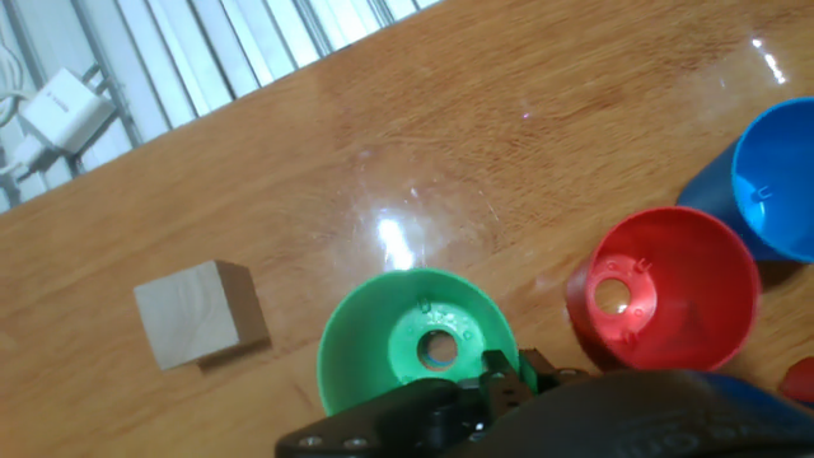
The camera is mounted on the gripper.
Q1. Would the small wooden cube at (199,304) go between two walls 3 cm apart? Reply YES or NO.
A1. NO

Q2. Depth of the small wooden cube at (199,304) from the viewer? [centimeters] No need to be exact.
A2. I'd say 31 cm.

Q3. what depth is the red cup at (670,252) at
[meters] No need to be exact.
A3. It's about 0.31 m away.

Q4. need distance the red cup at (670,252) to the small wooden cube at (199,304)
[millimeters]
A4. Roughly 258 mm.

